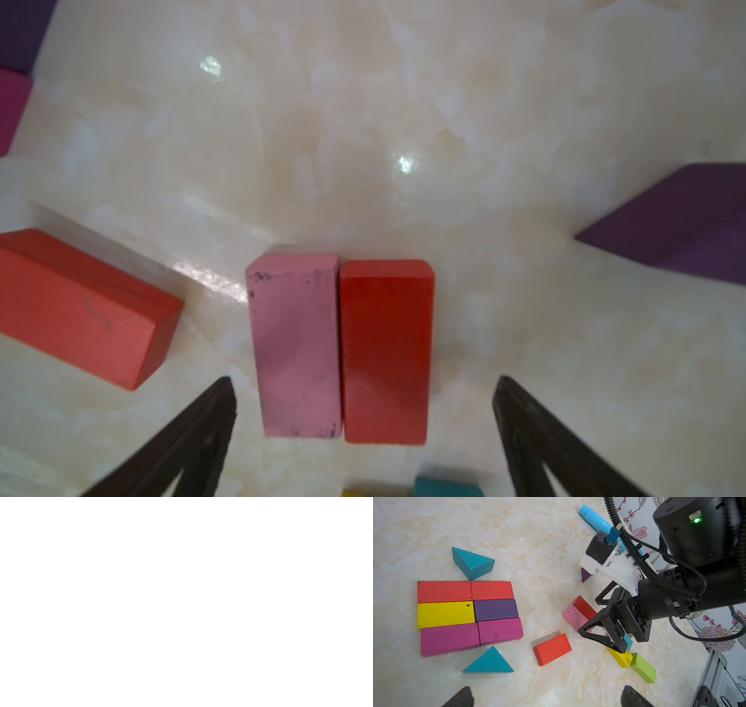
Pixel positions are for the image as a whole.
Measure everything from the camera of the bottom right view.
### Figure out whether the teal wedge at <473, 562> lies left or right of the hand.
Should be left.

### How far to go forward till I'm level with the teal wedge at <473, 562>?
6.4 in or so.

